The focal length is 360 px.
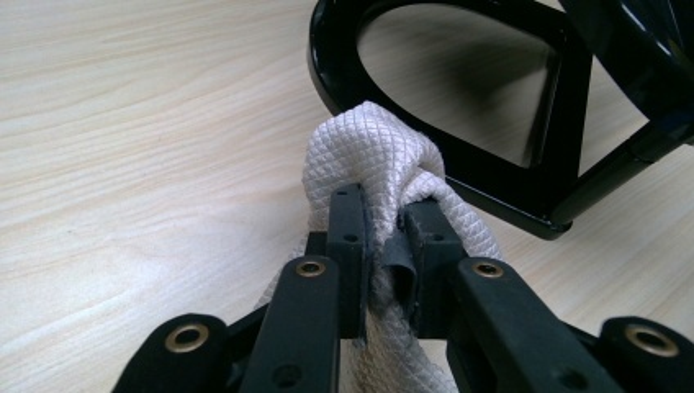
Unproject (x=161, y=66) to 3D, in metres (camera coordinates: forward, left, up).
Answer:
(0.254, 0.133, 0.094)

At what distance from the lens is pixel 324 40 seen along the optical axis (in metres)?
0.270

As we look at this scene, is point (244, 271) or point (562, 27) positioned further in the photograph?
point (562, 27)

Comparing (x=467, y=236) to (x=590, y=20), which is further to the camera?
(x=590, y=20)

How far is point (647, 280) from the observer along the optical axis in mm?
222

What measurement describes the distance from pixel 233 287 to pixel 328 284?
12.8 centimetres

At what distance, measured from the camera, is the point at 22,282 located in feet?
0.551

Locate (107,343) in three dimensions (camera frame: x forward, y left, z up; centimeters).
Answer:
(16.0, 10.8, -6.7)

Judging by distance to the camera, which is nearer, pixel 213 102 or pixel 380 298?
pixel 380 298

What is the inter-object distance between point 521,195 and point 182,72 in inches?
9.74

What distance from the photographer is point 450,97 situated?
28.1 centimetres

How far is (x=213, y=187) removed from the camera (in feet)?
0.685

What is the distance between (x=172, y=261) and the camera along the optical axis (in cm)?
18.3

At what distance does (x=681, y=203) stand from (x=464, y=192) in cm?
17.9

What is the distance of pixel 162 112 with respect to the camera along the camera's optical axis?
0.233m

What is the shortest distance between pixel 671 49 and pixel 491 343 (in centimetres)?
16.1

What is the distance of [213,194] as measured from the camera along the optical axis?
0.678ft
